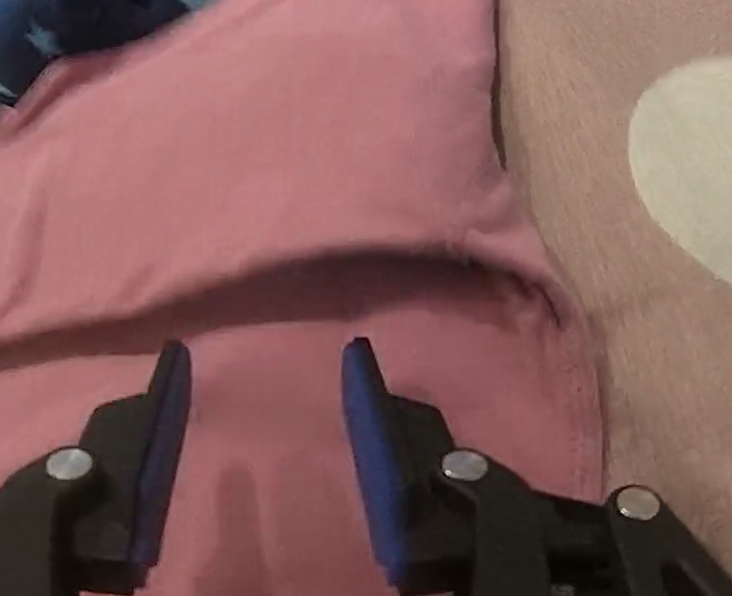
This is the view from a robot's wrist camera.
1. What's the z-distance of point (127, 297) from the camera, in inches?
6.7 in
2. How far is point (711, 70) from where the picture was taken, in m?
0.130 m
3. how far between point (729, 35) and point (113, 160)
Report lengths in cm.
22.7 cm
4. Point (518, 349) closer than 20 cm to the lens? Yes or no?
Yes
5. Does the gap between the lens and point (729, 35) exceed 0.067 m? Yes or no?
Yes
